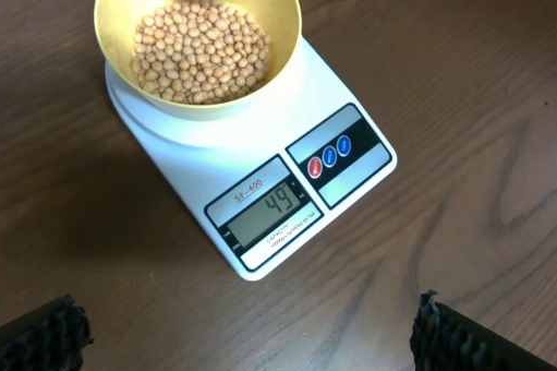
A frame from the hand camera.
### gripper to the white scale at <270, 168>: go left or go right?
right

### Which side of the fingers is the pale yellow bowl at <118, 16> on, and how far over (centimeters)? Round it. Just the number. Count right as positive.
-8

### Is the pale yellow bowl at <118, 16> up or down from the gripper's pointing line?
up

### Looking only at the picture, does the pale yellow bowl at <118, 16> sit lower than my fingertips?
no

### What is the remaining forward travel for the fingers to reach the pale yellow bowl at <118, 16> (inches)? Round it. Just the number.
7

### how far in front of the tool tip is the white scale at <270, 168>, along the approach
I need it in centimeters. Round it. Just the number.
16

